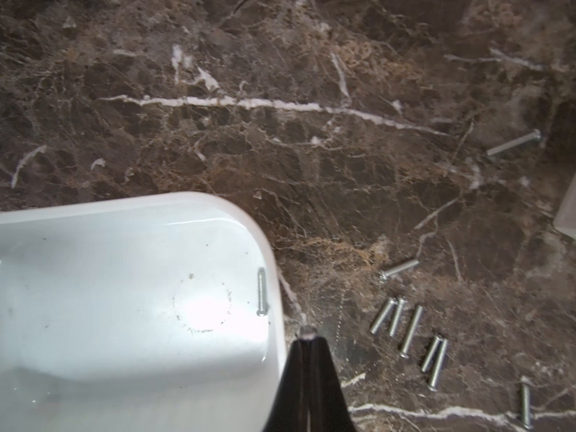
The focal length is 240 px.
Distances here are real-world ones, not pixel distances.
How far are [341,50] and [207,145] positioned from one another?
5.07 inches

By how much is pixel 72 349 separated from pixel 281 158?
226 millimetres

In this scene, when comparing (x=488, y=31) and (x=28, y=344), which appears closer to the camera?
(x=488, y=31)

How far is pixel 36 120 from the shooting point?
8.04 inches

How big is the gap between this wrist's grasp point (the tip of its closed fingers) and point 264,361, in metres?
0.12

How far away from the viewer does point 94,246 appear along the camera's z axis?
20.6cm

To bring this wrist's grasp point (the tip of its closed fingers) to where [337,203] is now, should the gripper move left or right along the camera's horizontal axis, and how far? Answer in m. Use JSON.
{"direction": "right", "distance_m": 0.035}

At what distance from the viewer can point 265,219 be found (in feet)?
0.66

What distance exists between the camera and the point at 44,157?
20.6 cm

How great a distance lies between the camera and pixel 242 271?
0.20 m

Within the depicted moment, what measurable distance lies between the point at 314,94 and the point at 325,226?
0.10 meters

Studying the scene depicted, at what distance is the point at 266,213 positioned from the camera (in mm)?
202

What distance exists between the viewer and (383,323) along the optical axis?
20.4 cm

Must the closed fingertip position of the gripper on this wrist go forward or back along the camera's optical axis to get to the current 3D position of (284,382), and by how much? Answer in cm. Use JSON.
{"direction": "back", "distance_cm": 2.3}

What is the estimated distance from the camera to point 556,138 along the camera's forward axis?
188 mm

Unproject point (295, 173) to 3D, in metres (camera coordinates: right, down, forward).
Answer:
(0.007, -0.032, 0.199)

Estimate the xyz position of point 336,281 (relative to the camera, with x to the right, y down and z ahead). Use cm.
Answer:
(4.1, 5.1, 20.3)

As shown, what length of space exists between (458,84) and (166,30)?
0.777 feet

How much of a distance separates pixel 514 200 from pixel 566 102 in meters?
0.09

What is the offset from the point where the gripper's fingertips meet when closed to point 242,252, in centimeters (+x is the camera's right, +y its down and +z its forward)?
(-4.3, -2.3, 10.7)

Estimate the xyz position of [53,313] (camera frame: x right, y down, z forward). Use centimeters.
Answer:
(-19.0, 7.4, 21.0)

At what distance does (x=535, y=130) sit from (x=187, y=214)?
0.947ft

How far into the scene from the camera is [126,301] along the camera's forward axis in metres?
0.21

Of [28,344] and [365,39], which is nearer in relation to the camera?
[365,39]
